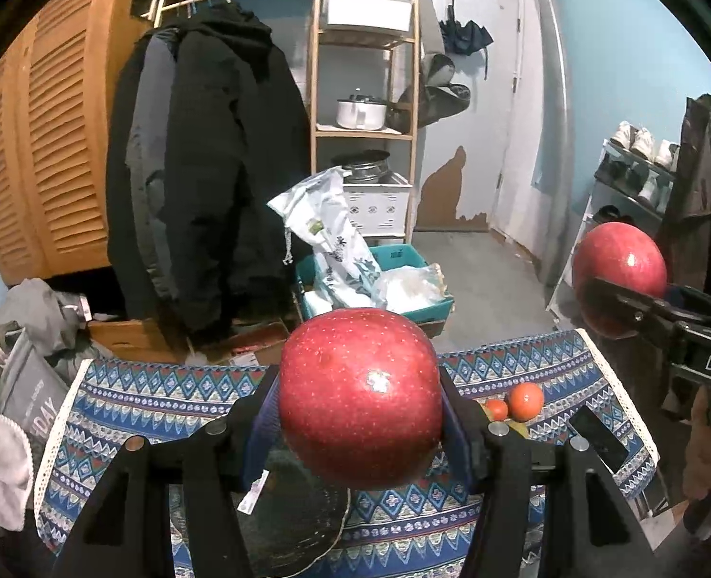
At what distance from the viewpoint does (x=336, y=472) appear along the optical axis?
0.272 feet

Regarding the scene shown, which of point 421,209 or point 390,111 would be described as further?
point 421,209

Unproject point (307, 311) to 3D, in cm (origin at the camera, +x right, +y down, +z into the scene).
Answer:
(-10.4, 4.9, 62.3)

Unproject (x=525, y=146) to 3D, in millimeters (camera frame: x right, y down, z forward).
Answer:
(1062, -896, 1448)

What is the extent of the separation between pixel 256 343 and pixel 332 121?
78.5cm

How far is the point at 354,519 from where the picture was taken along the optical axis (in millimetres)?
274

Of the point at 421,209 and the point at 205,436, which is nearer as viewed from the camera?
the point at 205,436

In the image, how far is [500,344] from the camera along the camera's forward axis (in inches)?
20.77

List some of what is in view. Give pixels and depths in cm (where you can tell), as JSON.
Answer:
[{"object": "wooden shelf", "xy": [364, 134], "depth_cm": 72.1}, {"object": "red apple", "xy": [361, 397], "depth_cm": 8.1}, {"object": "patterned tablecloth", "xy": [166, 401], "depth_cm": 39.6}, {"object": "clear glass plate", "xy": [290, 530]}, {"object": "black phone", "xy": [598, 437]}, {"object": "teal crate", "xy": [419, 306], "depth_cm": 68.0}]

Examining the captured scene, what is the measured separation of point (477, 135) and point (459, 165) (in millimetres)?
233

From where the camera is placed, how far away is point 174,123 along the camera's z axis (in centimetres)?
41.4

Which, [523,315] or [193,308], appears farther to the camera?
[523,315]

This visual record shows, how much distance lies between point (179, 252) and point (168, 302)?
17.8 centimetres

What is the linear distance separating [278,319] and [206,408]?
0.48m

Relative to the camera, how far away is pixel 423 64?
2.184 ft

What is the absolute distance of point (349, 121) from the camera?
0.73m

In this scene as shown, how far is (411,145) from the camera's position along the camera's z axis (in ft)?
2.49

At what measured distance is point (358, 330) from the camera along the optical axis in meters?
0.09
